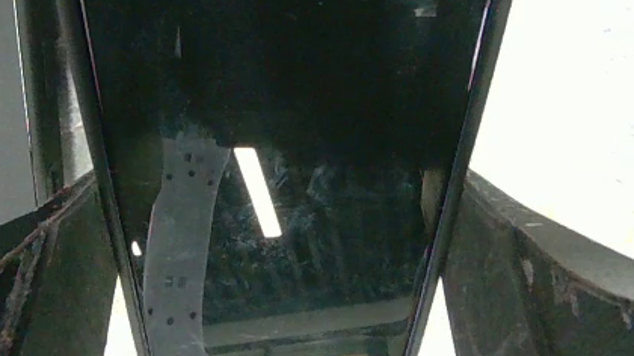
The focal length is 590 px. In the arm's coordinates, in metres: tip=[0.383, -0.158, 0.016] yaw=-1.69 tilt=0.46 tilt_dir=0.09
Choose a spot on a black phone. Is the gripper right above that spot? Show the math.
Black phone: at (284, 18)
Going straight down, the gripper lands at: (284, 174)
Gap right in the image ≈ 0.004 m
Gap up in the image ≈ 0.050 m
Image right, in the arm's axes = (cos(yaw), sin(yaw)) = (cos(-1.69), sin(-1.69)) = (-0.119, -0.993)
Image up, in the arm's axes = (-sin(yaw), cos(yaw)) = (0.993, -0.119)
Move = gap right × image right + gap up × image up = 0.004 × (-0.119, -0.993) + 0.050 × (0.993, -0.119) = (0.049, -0.010) m
Target = tip + move = (0.383, -0.158) + (0.049, -0.010) = (0.432, -0.168) m
Length of the move = √(0.049² + (-0.010)²) = 0.050 m
Lined up (within 0.02 m)? 0.050 ≥ 0.02, so no
